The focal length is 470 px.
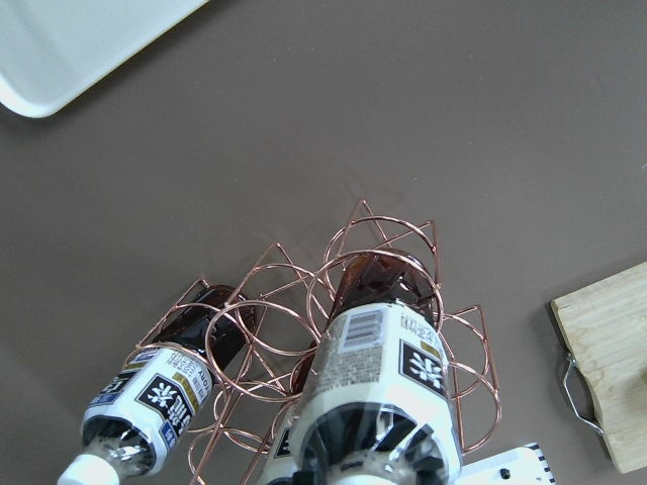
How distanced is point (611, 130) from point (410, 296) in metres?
0.253

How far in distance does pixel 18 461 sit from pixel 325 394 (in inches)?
21.72

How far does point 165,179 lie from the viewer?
0.408 m

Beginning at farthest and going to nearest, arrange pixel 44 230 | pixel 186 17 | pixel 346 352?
1. pixel 44 230
2. pixel 186 17
3. pixel 346 352

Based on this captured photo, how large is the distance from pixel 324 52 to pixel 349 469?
0.303 meters

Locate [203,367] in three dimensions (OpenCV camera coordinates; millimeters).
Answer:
(-90, 94, 348)

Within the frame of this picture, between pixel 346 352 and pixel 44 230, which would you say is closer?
pixel 346 352

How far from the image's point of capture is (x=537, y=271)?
0.433 m

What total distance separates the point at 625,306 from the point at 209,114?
1.336 ft

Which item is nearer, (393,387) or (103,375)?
(393,387)

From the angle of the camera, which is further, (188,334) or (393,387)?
(188,334)

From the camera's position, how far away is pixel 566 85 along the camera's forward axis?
368 millimetres

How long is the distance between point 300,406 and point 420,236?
9.93 inches

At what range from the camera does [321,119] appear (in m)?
0.384

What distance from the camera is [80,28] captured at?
0.360m

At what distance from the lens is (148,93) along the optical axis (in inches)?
14.93

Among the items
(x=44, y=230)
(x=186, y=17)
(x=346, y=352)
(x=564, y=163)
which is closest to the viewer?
(x=346, y=352)

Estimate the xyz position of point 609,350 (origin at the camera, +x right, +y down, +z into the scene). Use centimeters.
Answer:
(27.2, 10.4, 44.6)

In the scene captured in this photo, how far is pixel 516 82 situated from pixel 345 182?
0.514 feet

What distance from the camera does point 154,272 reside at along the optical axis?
44.4cm

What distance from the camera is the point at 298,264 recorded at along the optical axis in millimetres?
437

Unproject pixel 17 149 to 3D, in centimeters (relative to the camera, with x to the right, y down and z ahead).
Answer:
(-26.4, -7.9, 40.1)

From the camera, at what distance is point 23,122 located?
0.391 meters
